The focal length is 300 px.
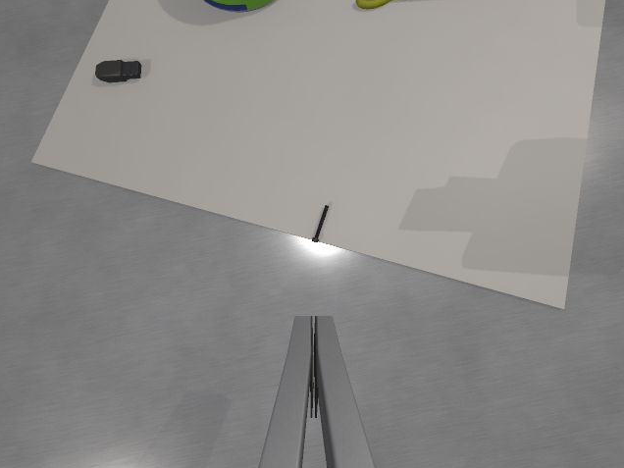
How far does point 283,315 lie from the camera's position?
0.193 meters

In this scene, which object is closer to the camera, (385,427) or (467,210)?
(385,427)

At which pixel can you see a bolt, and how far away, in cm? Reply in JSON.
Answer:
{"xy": [320, 225], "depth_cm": 19.7}

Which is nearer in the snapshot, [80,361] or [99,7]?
[80,361]

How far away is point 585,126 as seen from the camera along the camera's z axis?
20.6 centimetres

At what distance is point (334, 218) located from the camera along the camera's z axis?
0.661ft

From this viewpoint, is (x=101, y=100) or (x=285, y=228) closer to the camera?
(x=285, y=228)

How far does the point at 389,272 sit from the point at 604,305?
0.439ft

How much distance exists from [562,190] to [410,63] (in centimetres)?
13.8

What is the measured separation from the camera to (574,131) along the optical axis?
206 millimetres

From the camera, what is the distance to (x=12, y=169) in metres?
0.222

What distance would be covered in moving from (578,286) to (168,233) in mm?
272

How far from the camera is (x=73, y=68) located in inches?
9.31

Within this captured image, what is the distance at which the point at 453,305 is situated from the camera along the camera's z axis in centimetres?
18.9

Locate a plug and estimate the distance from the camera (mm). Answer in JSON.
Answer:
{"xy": [118, 71], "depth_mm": 221}

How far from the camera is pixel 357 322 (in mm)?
190

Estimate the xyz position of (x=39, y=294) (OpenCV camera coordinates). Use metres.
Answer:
(-0.187, 0.042, 0.202)

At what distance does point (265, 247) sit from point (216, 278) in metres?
0.039

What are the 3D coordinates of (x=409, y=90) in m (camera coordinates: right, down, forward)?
(0.072, -0.105, 0.217)
